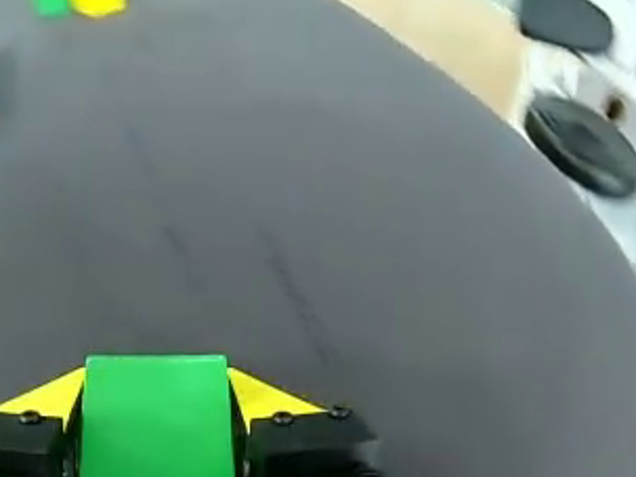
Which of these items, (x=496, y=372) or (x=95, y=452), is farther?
(x=496, y=372)

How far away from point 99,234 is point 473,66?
7.690 ft

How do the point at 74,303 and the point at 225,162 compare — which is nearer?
the point at 74,303

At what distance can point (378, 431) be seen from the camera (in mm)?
127

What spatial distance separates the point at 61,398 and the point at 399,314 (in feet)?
0.374

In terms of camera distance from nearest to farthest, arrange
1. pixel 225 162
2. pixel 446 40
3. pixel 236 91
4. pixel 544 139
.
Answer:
1. pixel 225 162
2. pixel 236 91
3. pixel 544 139
4. pixel 446 40

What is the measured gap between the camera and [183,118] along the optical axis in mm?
216

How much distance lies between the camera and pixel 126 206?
16.9 centimetres

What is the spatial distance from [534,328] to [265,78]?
19.7 cm

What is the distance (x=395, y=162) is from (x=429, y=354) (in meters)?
0.100

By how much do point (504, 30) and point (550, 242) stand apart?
3.070 meters

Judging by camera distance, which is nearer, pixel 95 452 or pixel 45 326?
pixel 95 452

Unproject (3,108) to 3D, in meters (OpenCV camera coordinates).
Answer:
(-0.182, -0.079, 0.206)

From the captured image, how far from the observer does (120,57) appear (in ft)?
0.840

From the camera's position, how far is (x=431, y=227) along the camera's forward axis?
188mm

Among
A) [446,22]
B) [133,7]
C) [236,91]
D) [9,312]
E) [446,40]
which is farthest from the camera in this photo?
[446,22]

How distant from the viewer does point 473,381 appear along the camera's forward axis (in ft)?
0.470

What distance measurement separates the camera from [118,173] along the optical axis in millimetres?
181

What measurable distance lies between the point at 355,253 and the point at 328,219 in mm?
19

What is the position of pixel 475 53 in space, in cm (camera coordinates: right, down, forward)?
(95.2, -98.0, 224.8)

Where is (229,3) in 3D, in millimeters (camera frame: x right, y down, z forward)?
(-65, -202, 339)

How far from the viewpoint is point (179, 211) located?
0.565 ft

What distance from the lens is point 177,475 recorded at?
0.248 feet
